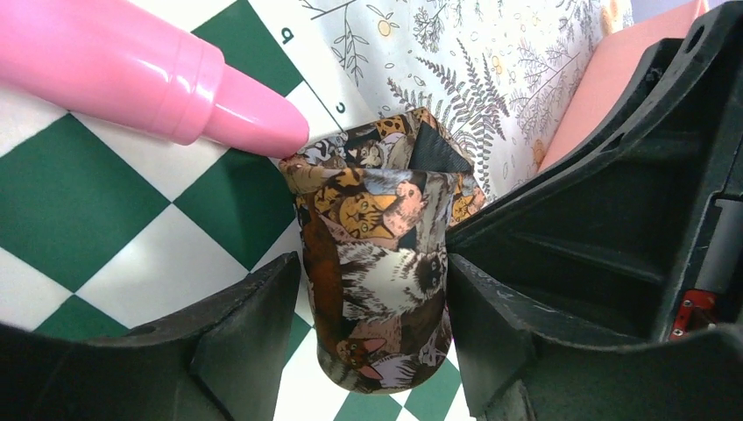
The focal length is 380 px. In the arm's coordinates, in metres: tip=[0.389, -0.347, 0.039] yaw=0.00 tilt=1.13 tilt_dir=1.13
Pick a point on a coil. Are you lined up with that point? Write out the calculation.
Coil: at (377, 264)
Spot straight below the gripper: (333, 260)
Offset right in the image: about -0.029 m (measured parallel to the ground, though from here the point appears right of the landing spot)
Offset up in the image: about 0.001 m
Image right, in the arm's axes = (cos(yaw), sin(yaw)) = (cos(0.00), sin(0.00)) = (1.000, 0.000)
Image up, in the arm's axes = (-sin(yaw), cos(yaw)) = (0.000, 1.000)
Move = offset right * image right + offset up * image up = -0.029 * (1.000, 0.000) + 0.001 * (0.000, 1.000) = (-0.029, 0.001) m
Goal = tip + move = (0.389, -0.347) + (-0.029, 0.001) = (0.360, -0.346) m
Distance to move = sqrt((-0.029)^2 + 0.001^2) = 0.029 m
Lined up (within 0.02 m)? 0.029 >= 0.02, so no
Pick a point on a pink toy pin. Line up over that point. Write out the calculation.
Pink toy pin: at (159, 79)
Spot straight below the gripper: (333, 260)
Offset right in the image: about -0.078 m
Offset up in the image: about 0.049 m
Image right, in the arm's axes = (cos(yaw), sin(yaw)) = (cos(0.00), sin(0.00)) = (1.000, 0.000)
Image up, in the arm's axes = (-sin(yaw), cos(yaw)) = (0.000, 1.000)
Move = offset right * image right + offset up * image up = -0.078 * (1.000, 0.000) + 0.049 * (0.000, 1.000) = (-0.078, 0.049) m
Goal = tip + move = (0.389, -0.347) + (-0.078, 0.049) = (0.311, -0.298) m
Distance to move = sqrt((-0.078)^2 + 0.049^2) = 0.092 m
Lined up before moving (within 0.02 m)? 0.092 >= 0.02, so no
